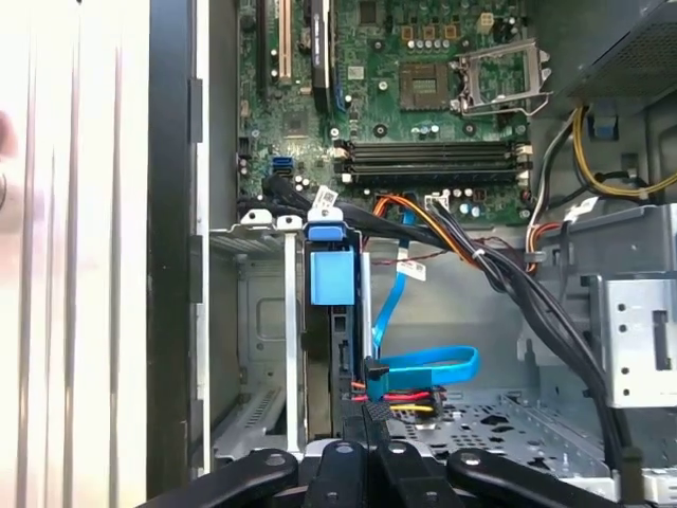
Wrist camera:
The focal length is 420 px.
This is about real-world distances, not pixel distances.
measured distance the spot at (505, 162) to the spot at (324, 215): 207 mm
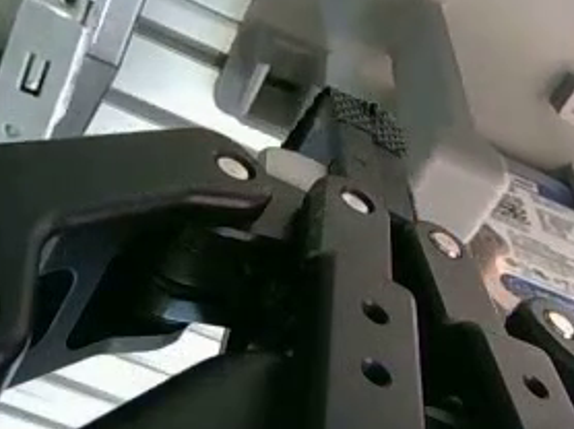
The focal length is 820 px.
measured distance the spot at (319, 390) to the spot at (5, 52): 148 mm
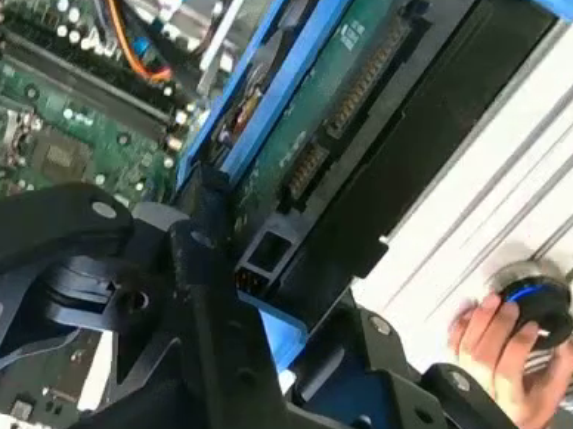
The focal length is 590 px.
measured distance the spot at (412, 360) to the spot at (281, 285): 482 mm
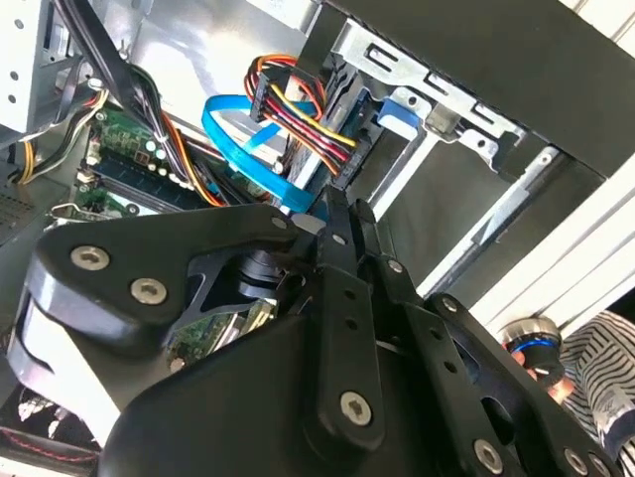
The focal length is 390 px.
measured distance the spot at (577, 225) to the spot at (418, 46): 322 mm
